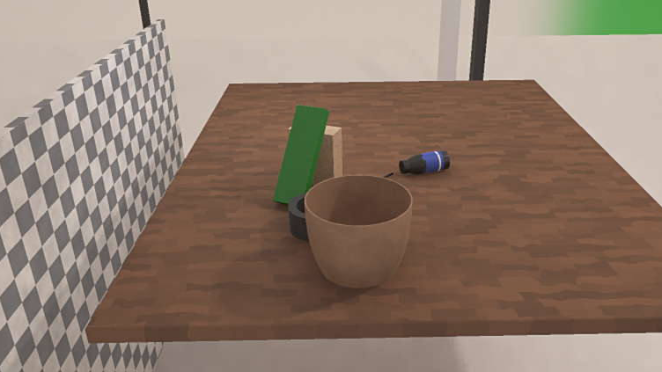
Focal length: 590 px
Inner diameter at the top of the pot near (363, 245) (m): 0.167
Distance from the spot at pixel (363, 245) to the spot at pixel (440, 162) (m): 0.470
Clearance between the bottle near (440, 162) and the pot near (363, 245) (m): 0.258
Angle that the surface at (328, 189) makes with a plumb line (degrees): 1
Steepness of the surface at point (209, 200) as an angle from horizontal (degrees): 0
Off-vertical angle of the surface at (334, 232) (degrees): 1
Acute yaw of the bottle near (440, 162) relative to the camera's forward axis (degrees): 72
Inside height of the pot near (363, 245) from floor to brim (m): 0.125
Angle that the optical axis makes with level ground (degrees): 27
